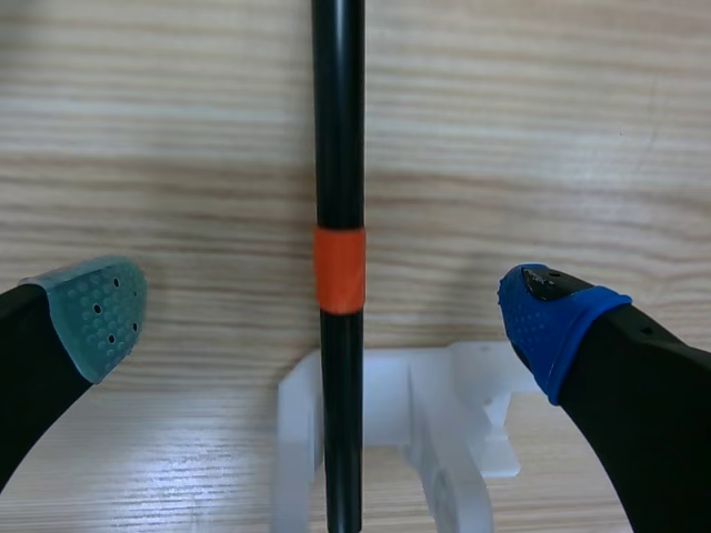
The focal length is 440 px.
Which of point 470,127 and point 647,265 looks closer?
point 470,127

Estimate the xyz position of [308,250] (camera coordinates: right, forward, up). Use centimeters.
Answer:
(-1.7, 14.0, 0.4)

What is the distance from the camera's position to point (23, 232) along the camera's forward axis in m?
0.128

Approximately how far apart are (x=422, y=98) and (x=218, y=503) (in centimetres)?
18.0

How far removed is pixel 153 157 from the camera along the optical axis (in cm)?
12.3

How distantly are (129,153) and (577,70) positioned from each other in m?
0.130

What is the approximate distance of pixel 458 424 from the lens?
136 millimetres

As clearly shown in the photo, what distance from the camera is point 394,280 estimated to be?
14.8cm

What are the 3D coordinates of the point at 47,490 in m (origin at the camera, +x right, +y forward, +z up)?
(-0.127, 0.172, -0.091)

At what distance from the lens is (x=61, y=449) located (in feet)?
0.539

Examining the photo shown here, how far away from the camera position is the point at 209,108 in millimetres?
119

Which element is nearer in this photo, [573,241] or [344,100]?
[344,100]

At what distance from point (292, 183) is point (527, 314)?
7.5 cm

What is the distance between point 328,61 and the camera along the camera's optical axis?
0.305ft

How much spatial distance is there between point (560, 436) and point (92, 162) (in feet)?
0.668

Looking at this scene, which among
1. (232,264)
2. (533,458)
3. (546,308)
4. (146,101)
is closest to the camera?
(546,308)

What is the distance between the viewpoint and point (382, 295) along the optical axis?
150 mm

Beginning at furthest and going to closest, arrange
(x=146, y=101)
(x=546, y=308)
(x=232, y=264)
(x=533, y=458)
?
1. (x=533, y=458)
2. (x=232, y=264)
3. (x=146, y=101)
4. (x=546, y=308)

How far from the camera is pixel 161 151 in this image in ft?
0.402

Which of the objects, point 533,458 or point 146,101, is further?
point 533,458

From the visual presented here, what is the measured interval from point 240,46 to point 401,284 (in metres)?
0.086

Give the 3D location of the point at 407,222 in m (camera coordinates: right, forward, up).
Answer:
(0.014, 0.139, 0.013)

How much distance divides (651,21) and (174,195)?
0.477ft
